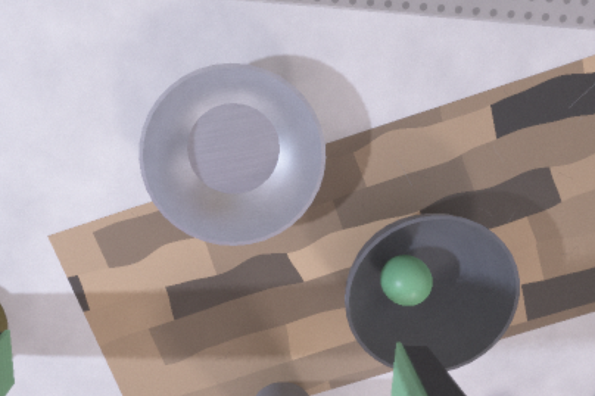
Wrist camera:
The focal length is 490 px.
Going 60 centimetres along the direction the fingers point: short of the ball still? nope
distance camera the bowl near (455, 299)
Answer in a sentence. The bowl near (455, 299) has a depth from the camera of 41.3 centimetres.
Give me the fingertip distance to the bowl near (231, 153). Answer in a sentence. The separation between the fingertips and the bowl near (231, 153) measures 28.7 centimetres.
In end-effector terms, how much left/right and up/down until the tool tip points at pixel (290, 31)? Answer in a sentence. In the wrist camera view, aligning the jaws with pixel (290, 31) takes a move of 3.6 centimetres right and 8.3 centimetres up.
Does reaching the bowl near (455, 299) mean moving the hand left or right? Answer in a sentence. To line up with the bowl near (455, 299), the gripper must shift right.
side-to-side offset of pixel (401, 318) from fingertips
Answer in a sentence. The left-right offset of pixel (401, 318) with respect to the end effector is 13.4 centimetres right.
